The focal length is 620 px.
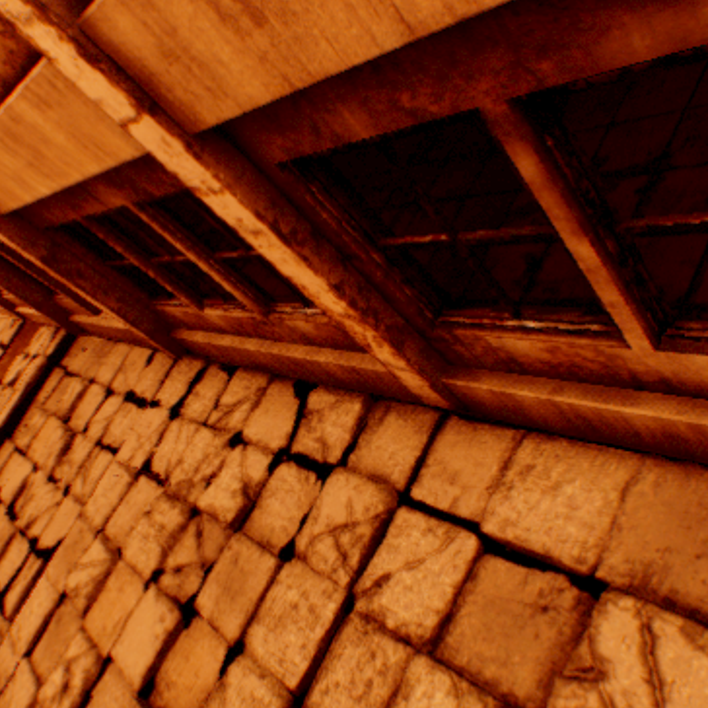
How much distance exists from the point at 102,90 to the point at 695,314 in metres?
3.40

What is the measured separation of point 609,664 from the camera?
3.10m

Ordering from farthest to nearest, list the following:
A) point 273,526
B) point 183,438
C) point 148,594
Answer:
point 183,438
point 148,594
point 273,526

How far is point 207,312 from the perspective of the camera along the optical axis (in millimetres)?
6920

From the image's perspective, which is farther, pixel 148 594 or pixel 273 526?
pixel 148 594

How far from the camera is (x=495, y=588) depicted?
3.83m

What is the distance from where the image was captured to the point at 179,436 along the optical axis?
24.4ft

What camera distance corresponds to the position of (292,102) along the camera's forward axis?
2.86 meters

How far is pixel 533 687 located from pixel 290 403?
147 inches

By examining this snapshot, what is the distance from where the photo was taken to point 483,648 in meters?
3.65

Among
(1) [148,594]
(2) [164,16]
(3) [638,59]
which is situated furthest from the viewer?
(1) [148,594]

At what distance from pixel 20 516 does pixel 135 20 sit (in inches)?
349

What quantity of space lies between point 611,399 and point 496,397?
0.88 metres

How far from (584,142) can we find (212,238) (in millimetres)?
5806

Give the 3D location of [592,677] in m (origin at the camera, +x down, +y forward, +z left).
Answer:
(1.69, 3.14, -1.23)

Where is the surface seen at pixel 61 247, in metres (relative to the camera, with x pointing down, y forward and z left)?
(-1.25, 7.55, 3.56)

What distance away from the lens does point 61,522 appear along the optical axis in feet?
27.3

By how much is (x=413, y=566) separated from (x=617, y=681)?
153cm

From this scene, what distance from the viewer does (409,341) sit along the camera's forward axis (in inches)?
174

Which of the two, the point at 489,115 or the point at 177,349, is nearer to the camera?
the point at 489,115

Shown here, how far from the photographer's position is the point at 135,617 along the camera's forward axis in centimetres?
591

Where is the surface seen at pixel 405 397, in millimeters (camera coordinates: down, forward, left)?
(411, 5517, -446)

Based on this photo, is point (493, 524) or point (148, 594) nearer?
point (493, 524)
